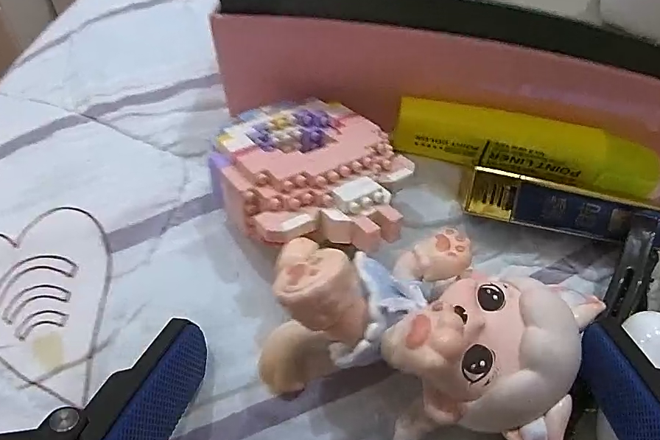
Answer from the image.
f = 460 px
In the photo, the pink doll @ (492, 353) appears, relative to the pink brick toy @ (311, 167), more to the right.
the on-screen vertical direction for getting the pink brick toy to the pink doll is down
